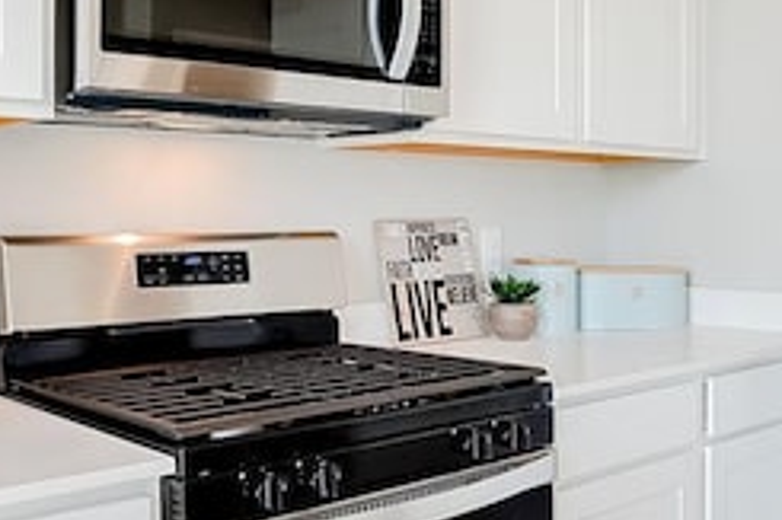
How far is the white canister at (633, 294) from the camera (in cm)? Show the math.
Edge pixels: (578, 297), (691, 297)
Real size ≈ 29.7 cm
Apparent size = 691 - 578 = 113 px
Focal length ≈ 1060 px
Distance from the camera = focal length * real size / apparent size = 1060 * 29.7 / 113 = 278.6 cm
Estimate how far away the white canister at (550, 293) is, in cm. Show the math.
Edge pixels: (544, 257), (544, 337)
Real size ≈ 20.7 cm
Apparent size = 337 - 257 = 80 px
Distance from the camera = focal length * real size / apparent size = 1060 * 20.7 / 80 = 274.3 cm
